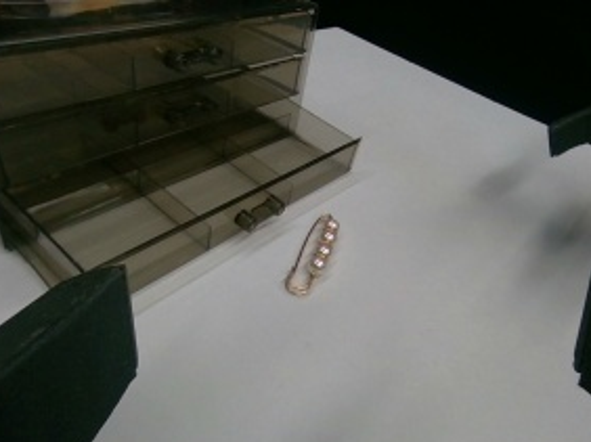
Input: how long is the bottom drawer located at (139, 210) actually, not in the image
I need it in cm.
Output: 22.1 cm, roughly.
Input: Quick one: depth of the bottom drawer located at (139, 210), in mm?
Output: 279 mm from the camera.
